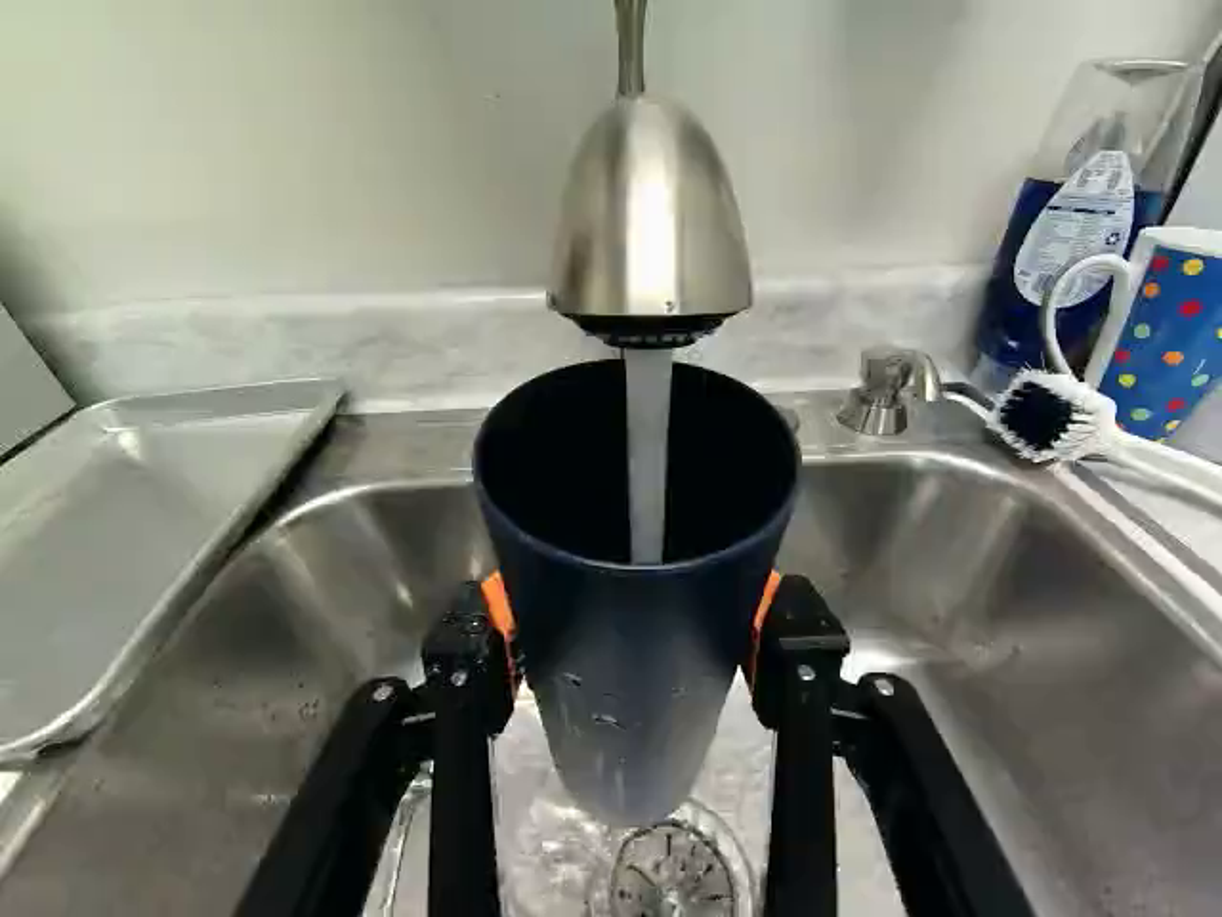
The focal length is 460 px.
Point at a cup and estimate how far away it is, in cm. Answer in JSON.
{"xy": [1152, 392], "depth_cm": 30.4}
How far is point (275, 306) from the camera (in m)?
0.383
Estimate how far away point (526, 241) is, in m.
0.382
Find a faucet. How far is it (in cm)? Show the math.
Position in the image: (875, 409)
Edges: (876, 435), (911, 350)
Size in pixels = sqrt((911 - 876)**2 + (435 - 350)**2) = 92 px
True size ~ 6.8 cm
Distance from the camera = focal length * true size / size in pixels = 460 * 6.8 / 92 = 34.0 cm
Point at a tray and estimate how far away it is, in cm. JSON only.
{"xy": [128, 501], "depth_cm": 32.4}
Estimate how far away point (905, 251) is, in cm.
40.6
